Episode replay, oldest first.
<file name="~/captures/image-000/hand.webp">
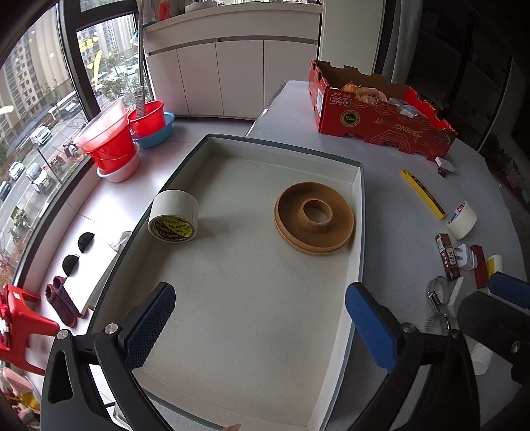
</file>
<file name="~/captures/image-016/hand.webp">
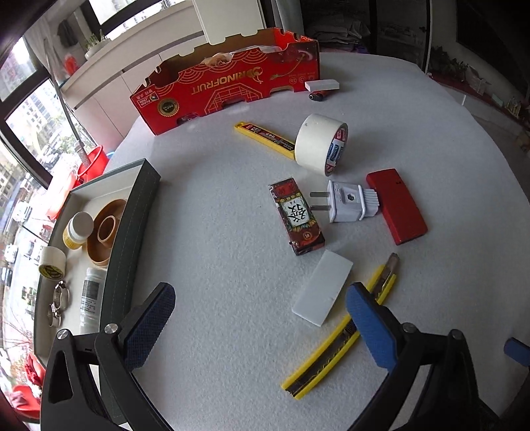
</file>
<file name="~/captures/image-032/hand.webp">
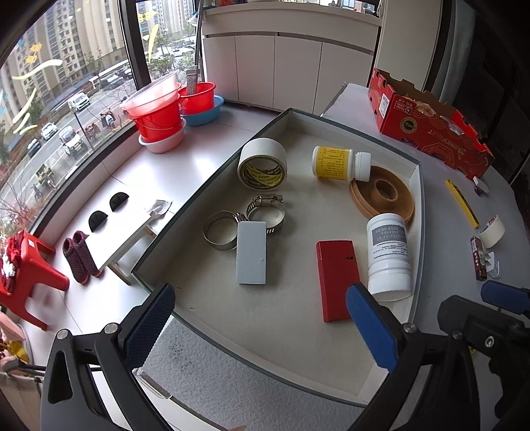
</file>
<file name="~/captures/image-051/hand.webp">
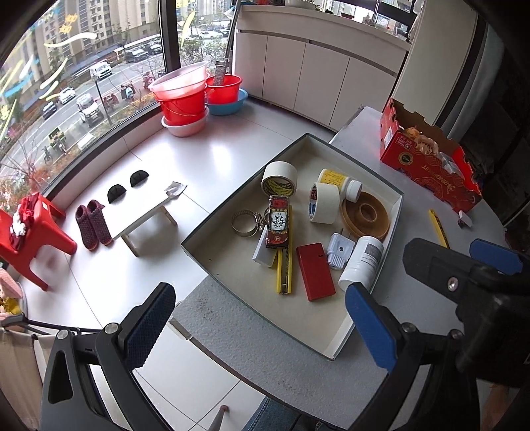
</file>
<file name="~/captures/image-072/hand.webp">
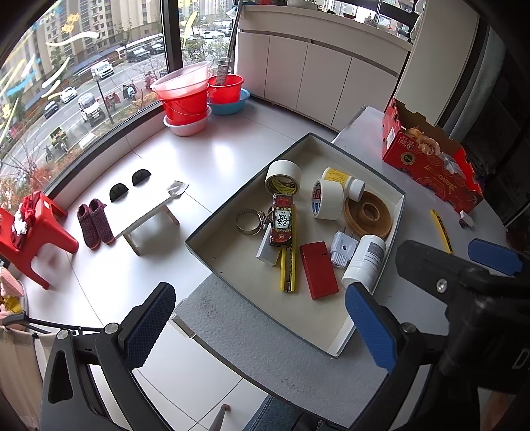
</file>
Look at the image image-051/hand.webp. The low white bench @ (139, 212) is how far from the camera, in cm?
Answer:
approx. 66.6 cm
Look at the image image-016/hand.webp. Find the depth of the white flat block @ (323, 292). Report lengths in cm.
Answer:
approx. 12.4 cm
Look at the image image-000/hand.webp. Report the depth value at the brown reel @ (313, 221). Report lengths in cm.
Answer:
approx. 20.2 cm
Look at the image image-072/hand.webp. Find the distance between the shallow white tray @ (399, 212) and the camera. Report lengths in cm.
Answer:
approx. 26.4 cm
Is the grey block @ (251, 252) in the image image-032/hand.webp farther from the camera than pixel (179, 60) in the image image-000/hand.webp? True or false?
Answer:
false
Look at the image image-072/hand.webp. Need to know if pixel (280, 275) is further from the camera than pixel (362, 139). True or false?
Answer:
false
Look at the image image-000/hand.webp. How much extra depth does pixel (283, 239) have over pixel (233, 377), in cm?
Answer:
approx. 6.1 cm
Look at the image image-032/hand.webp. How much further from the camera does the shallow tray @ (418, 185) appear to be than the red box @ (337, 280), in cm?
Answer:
approx. 4.2 cm
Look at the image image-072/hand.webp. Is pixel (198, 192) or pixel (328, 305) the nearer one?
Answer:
pixel (328, 305)
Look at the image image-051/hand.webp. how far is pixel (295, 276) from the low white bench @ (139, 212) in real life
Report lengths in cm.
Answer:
approx. 66.3 cm
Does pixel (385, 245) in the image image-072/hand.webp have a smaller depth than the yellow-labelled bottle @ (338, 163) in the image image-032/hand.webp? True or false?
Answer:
false
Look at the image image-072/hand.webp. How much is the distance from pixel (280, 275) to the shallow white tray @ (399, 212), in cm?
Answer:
approx. 21.3 cm
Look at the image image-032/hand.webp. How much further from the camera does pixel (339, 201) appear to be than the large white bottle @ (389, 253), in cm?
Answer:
approx. 6.6 cm
